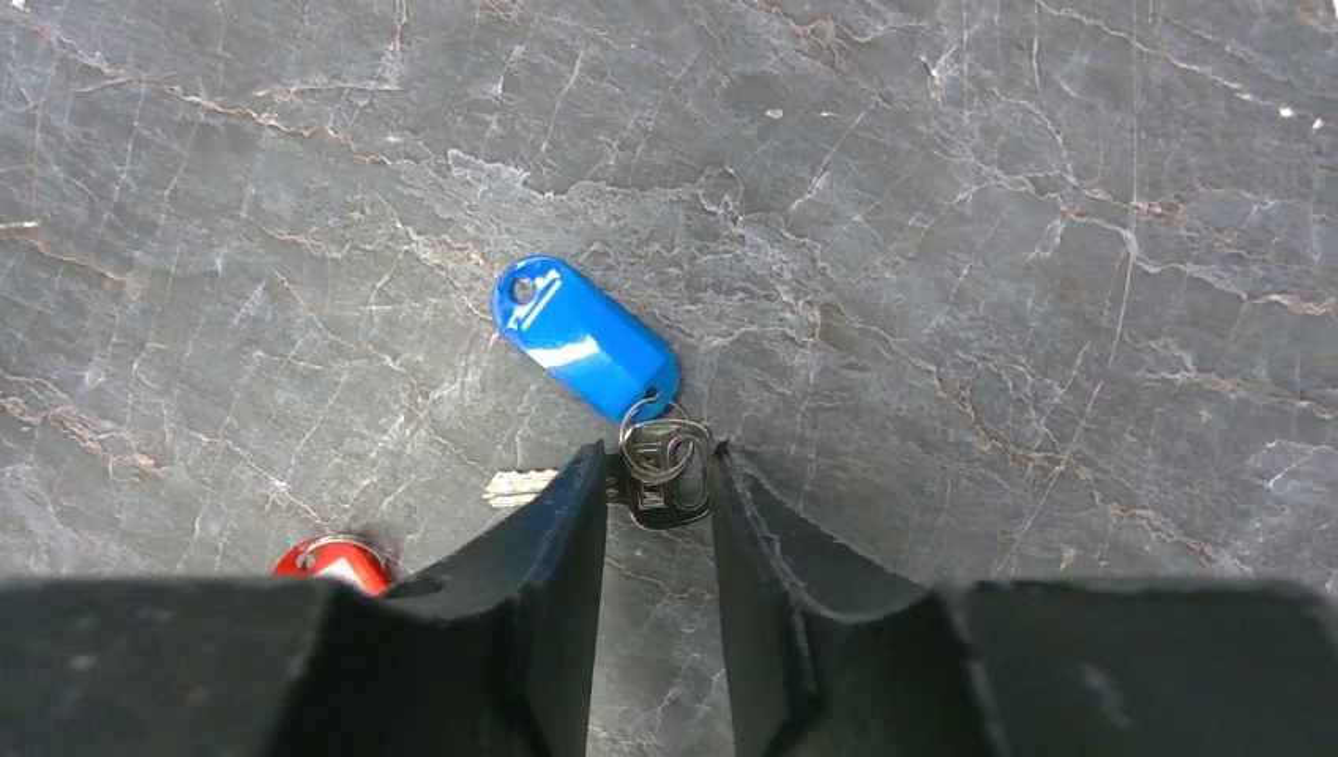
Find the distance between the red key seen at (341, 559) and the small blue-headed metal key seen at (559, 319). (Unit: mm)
Best guess: 73 millimetres.

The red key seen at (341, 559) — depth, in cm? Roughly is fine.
Roughly 15 centimetres from the viewpoint.

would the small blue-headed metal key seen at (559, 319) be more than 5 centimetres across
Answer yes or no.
no

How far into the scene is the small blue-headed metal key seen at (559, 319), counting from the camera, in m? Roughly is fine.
It's roughly 0.15 metres from the lens.

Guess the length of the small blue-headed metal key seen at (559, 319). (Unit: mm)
49 millimetres, roughly.

